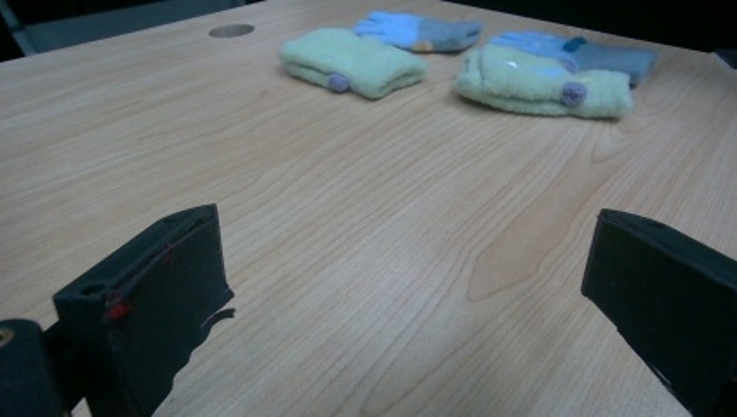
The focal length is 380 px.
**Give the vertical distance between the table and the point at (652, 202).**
0.0 cm

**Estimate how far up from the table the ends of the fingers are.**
4.5 cm

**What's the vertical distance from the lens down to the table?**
12.6 cm

